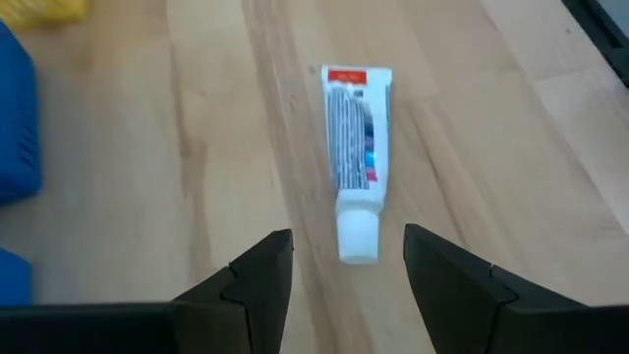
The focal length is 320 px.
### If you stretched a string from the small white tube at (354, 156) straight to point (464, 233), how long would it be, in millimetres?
approx. 59 millimetres

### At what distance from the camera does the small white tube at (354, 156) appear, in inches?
approx. 5.5 inches

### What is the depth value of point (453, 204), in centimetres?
approx. 14.6 centimetres

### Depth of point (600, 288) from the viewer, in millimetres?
approx. 129 millimetres

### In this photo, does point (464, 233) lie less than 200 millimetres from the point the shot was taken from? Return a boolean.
true

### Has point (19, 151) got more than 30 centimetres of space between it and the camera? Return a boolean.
false

